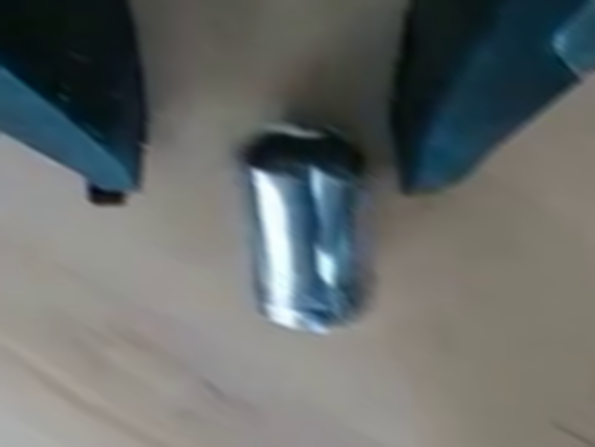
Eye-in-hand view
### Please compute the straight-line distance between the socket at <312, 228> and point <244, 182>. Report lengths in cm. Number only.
1.3

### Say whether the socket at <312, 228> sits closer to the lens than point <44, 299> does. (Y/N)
Y

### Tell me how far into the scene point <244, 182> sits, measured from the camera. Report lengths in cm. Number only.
11.4

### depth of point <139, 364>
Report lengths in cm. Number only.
13.0

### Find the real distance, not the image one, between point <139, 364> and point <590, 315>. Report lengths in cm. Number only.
6.5

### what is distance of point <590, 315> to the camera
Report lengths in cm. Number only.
12.0

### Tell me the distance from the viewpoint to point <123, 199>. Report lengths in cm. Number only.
11.7

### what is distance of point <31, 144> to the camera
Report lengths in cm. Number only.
9.3

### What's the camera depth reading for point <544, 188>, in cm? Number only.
11.2

